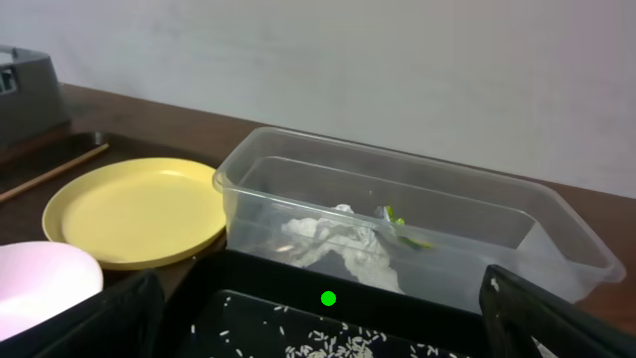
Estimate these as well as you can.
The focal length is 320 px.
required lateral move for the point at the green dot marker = right
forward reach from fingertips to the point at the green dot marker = 130 mm
